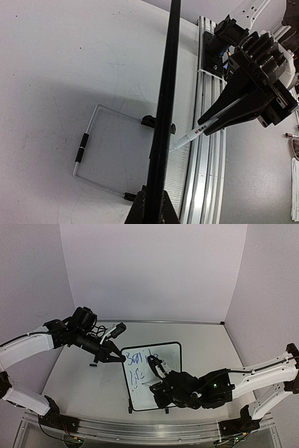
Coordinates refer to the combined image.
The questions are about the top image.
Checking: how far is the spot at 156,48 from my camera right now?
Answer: 19.5 in
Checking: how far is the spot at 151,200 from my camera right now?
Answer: 2.7 in
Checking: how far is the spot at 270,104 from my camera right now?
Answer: 6.9 in
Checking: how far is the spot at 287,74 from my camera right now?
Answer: 5.4 in
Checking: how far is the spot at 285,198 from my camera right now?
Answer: 16.2 in
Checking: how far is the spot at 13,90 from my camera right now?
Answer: 12.3 in
